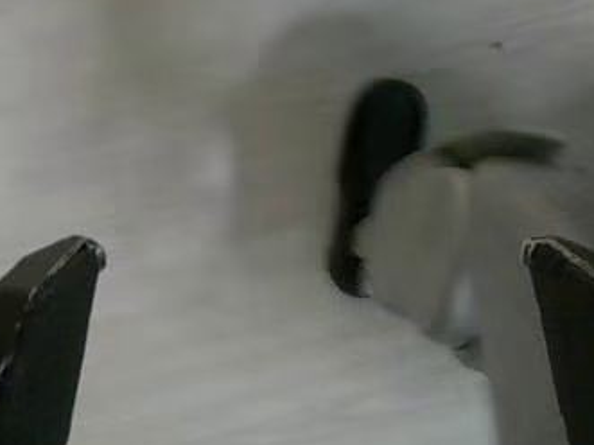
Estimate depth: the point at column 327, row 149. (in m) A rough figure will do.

0.60 m.

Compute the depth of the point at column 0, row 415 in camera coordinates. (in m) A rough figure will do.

0.07 m.

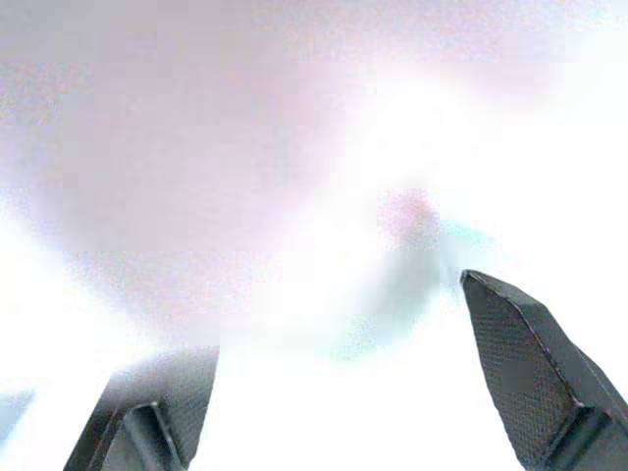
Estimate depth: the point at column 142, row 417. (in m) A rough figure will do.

0.07 m.

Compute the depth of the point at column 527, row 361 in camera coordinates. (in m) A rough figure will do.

0.08 m.

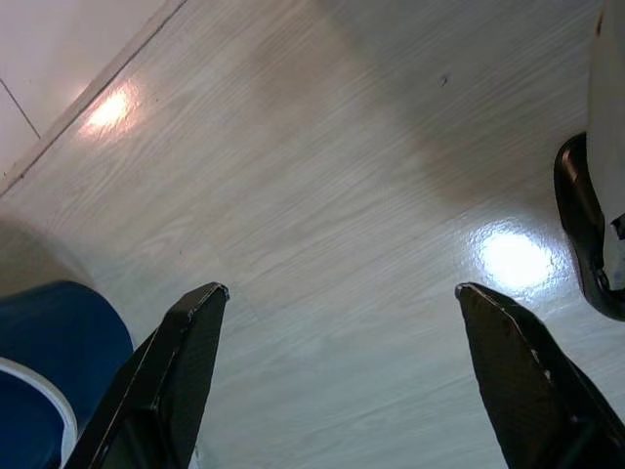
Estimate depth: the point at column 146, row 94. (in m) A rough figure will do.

0.55 m.

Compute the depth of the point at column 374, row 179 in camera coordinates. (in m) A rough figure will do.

0.50 m.

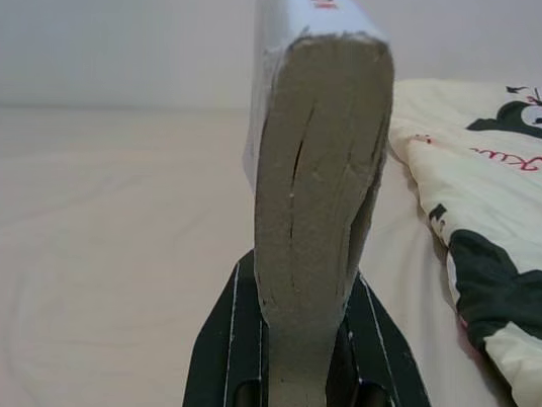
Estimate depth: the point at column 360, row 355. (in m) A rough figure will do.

0.07 m.

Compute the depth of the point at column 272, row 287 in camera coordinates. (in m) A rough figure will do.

0.07 m.

